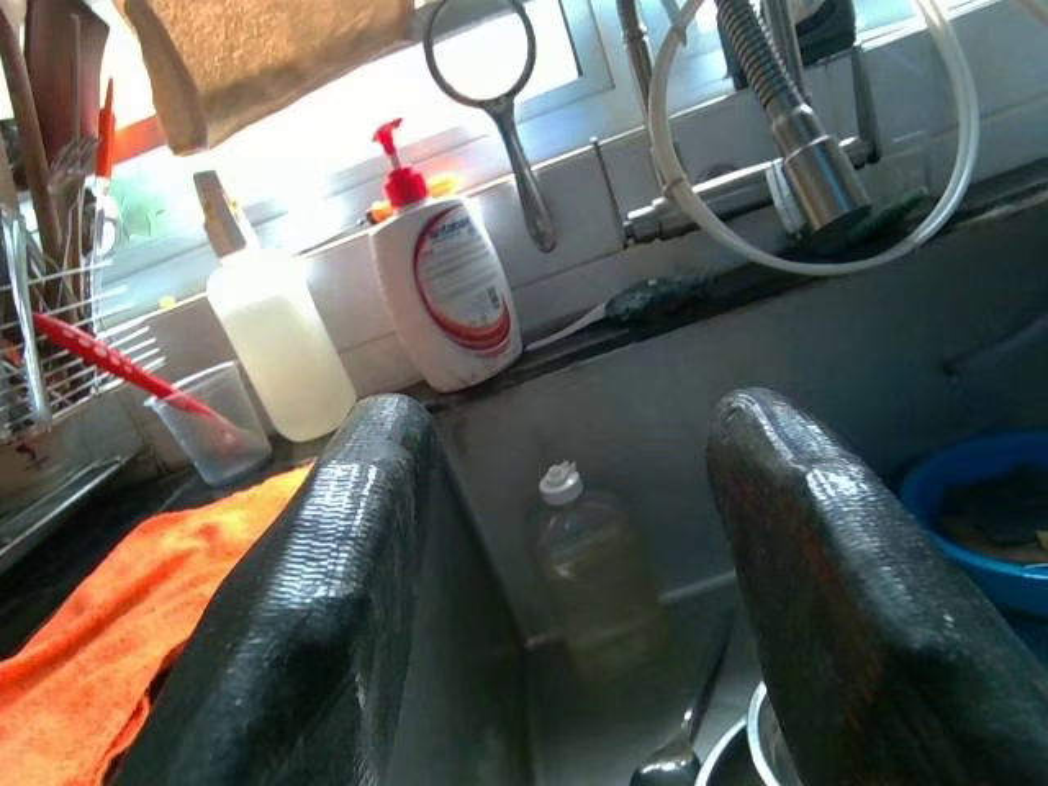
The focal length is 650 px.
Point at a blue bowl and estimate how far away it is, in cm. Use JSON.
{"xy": [1017, 588], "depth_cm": 38.5}
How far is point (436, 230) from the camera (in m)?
0.452
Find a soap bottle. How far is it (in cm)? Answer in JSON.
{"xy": [259, 298], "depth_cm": 46.6}
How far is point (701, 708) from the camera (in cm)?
42.7
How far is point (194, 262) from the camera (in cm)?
59.2
